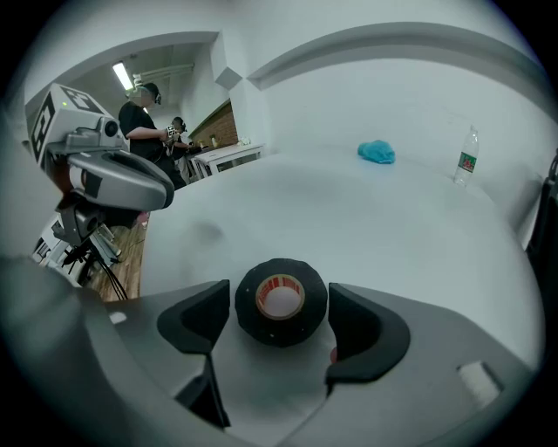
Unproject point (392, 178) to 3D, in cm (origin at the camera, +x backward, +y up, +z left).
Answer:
(-28.7, 11.5, -30.9)

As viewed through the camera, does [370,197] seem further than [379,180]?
No

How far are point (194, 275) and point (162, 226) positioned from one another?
189mm

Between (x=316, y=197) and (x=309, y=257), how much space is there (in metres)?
0.138

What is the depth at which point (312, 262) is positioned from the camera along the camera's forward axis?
0.142 meters

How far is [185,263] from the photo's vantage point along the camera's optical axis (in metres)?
0.159

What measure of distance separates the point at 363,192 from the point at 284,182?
0.597 feet

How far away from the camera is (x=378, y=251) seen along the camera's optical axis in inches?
5.34

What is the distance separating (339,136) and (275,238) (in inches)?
38.22

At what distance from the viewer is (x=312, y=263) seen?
14.1cm

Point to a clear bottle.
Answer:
(467, 155)

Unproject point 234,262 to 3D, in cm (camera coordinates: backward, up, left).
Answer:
(-15.4, -5.2, 5.7)

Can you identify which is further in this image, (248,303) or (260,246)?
(260,246)

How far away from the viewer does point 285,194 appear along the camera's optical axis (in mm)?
274

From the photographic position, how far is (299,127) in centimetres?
99.8

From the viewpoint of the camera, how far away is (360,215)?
0.192 meters

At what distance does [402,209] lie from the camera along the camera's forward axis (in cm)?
18.5
